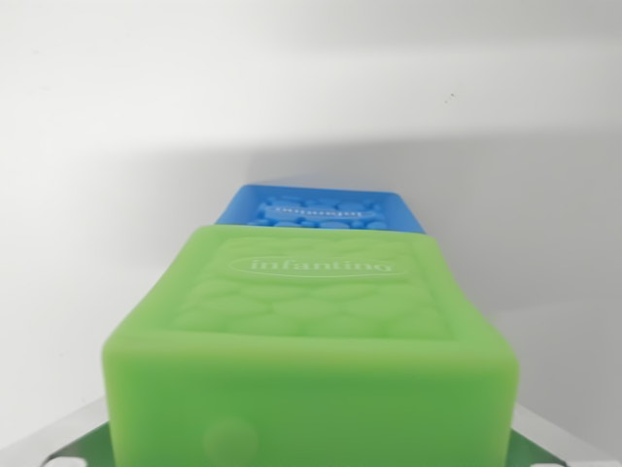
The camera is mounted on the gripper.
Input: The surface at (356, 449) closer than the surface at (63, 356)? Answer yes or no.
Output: Yes
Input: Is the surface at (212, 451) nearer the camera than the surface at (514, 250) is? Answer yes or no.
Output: Yes
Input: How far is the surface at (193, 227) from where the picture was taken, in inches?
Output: 6.8 inches
